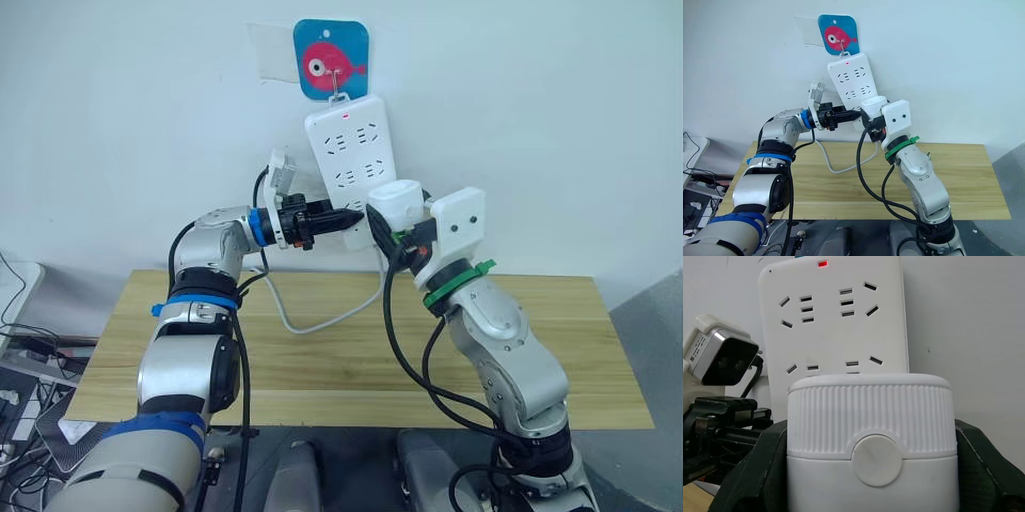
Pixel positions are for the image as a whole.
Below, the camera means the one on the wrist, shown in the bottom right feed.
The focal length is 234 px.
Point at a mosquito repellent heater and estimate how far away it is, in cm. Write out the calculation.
Location: (869, 448)
Endpoints: (787, 454), (956, 452)
Size in pixels = √((956 − 787)² + (454 − 452)²) = 169 px
True size ≈ 5.2 cm
Depth = focal length × true size ÷ size in pixels = 234 × 5.2 ÷ 169 = 7.2 cm
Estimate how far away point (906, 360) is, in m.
0.127
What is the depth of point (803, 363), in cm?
13.7
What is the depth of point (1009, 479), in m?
0.060
